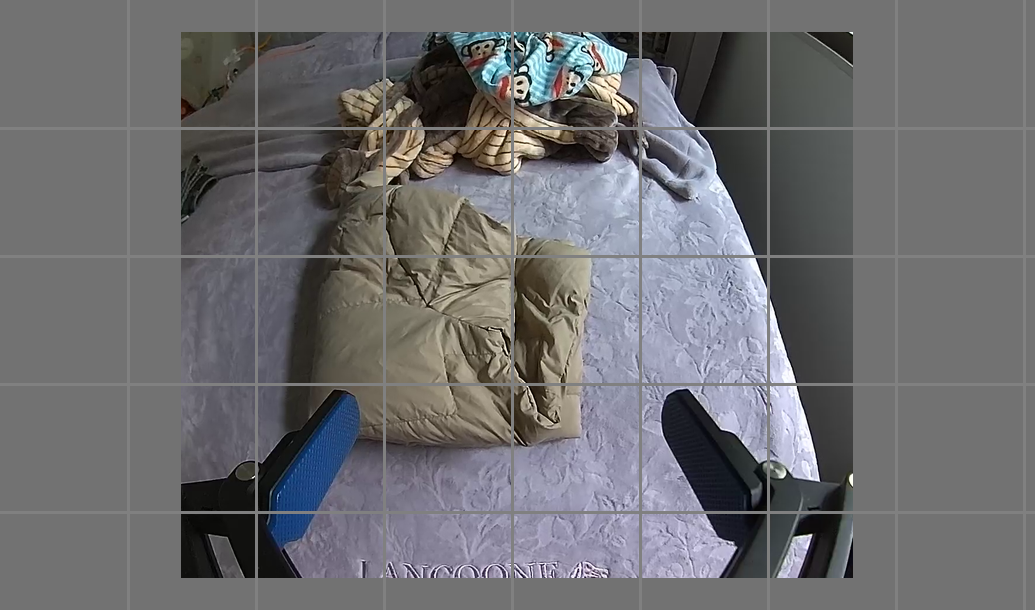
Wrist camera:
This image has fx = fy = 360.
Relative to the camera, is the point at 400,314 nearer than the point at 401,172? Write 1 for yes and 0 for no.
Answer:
1
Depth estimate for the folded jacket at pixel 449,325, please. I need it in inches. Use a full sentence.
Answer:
The camera sees the folded jacket at pixel 449,325 at a depth of 12.4 inches.
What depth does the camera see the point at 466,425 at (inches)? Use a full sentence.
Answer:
The point at 466,425 sits 10.7 inches from the camera.
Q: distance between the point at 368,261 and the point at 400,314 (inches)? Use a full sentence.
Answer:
The Euclidean distance from the point at 368,261 to the point at 400,314 measures 3.1 inches.
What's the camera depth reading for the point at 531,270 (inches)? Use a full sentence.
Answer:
The camera's distance to the point at 531,270 comes out to 15.0 inches.
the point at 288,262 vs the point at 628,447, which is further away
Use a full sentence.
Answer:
Given the point at 288,262 and the point at 628,447, the farther one from the lens is the point at 288,262.
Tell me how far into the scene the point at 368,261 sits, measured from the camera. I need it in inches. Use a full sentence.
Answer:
Relative to the camera, the point at 368,261 sits at a depth of 13.9 inches.
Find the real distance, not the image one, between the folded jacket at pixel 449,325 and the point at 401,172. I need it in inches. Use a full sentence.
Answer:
The segment joining the folded jacket at pixel 449,325 and the point at 401,172 has a length of 14.4 inches.
